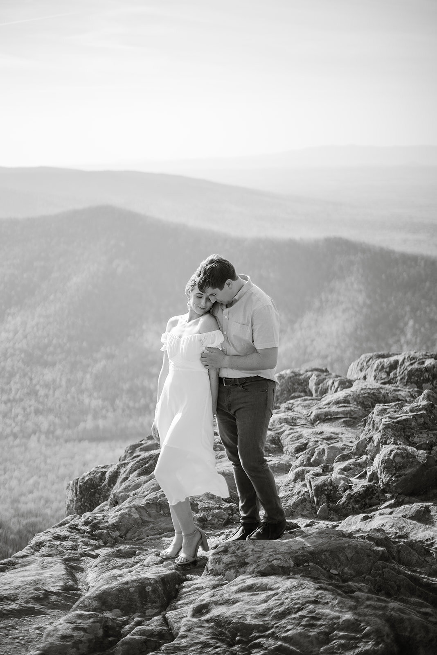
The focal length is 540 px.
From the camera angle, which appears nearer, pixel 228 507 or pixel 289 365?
pixel 228 507

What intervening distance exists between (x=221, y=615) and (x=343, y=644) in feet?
2.38

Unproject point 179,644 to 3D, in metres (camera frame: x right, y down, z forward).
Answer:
(-0.21, 1.72, 2.91)

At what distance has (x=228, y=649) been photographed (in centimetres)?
281

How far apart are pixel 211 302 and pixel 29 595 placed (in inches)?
98.8

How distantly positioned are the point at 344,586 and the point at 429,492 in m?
2.49

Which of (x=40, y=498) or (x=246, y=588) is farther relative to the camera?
(x=40, y=498)

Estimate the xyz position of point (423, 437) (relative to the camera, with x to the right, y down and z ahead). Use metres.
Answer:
(2.25, 1.20, 5.90)

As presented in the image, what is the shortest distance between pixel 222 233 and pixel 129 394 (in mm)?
15273

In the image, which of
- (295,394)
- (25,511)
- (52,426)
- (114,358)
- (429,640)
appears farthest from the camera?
(114,358)

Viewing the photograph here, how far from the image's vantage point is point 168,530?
5.52 m

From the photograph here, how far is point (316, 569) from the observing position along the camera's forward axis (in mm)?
3418

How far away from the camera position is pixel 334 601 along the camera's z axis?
2.99 metres

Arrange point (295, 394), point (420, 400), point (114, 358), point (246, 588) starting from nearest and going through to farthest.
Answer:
point (246, 588)
point (420, 400)
point (295, 394)
point (114, 358)

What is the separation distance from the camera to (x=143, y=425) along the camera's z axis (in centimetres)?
2483

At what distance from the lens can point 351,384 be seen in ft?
33.2

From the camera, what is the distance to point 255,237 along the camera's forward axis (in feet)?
121

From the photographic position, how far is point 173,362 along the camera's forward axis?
4.20m

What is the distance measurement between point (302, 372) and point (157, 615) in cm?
905

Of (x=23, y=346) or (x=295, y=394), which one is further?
(x=23, y=346)

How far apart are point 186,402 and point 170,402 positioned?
0.55 feet

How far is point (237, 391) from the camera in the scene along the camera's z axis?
3922mm

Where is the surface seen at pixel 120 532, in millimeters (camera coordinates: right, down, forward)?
(-1021, 2143, 5629)
